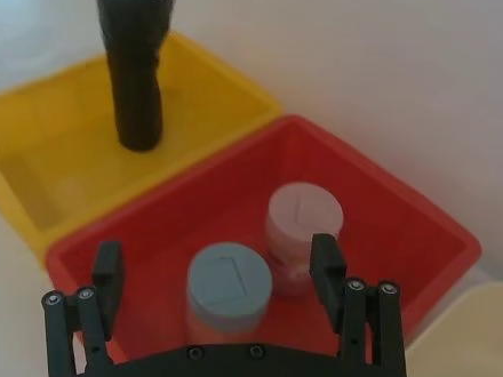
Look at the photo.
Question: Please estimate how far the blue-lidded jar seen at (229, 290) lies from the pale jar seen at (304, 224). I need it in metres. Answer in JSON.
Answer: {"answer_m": 0.073}

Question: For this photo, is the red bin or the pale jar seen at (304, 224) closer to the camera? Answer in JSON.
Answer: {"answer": "pale jar"}

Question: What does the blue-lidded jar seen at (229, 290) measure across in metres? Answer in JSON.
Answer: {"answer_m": 0.049}

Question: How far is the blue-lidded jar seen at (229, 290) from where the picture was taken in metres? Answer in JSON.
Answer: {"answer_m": 0.257}

